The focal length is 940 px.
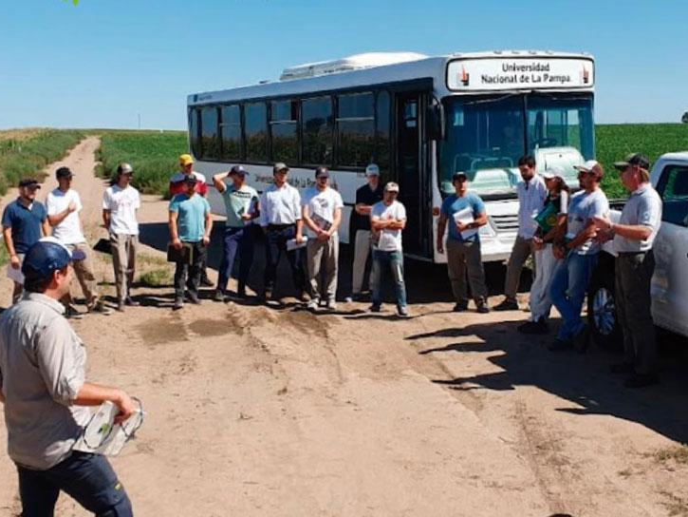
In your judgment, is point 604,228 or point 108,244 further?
point 108,244

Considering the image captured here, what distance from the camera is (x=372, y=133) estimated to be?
13586 mm

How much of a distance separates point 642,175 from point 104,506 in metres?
5.63

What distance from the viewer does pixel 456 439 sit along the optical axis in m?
6.95

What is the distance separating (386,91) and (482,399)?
6.28 meters

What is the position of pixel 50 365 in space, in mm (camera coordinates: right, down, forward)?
(-1194, 435, 3823)

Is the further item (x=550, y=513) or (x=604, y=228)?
(x=604, y=228)

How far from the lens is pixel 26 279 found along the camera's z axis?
3.96m

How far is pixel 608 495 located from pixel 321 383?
3313 millimetres

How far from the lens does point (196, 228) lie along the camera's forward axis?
12052mm

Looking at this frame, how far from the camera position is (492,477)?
619cm

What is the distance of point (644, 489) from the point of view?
19.5 ft

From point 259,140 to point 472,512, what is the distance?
1274 cm

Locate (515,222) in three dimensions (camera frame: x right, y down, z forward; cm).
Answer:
(219, -45, 1208)

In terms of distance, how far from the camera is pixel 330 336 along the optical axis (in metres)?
10.5

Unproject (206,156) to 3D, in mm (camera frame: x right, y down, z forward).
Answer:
(-3059, -2268, 20926)

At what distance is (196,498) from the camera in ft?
19.5

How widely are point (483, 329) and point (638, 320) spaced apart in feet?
8.60

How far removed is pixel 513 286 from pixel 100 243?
513cm

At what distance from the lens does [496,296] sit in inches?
490

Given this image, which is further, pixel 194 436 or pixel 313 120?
pixel 313 120

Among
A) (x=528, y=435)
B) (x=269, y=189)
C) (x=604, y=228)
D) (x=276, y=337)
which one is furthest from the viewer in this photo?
(x=269, y=189)

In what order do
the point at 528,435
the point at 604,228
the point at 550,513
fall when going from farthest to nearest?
the point at 604,228 → the point at 528,435 → the point at 550,513
